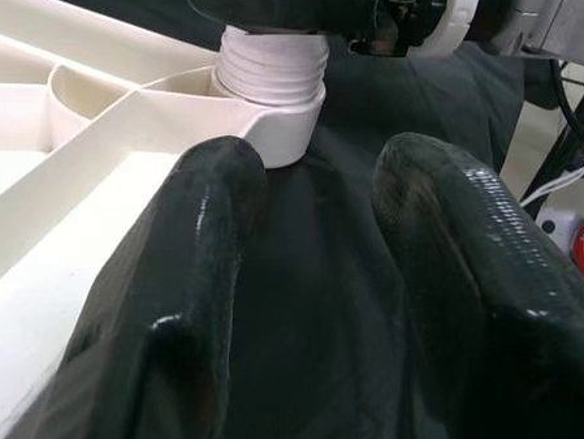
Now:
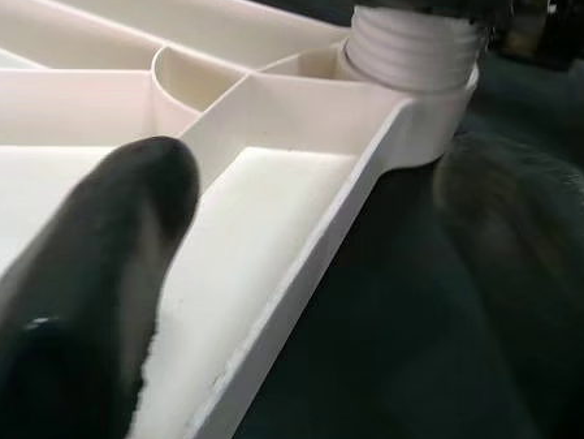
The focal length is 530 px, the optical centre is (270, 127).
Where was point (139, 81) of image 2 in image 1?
[36, 94]
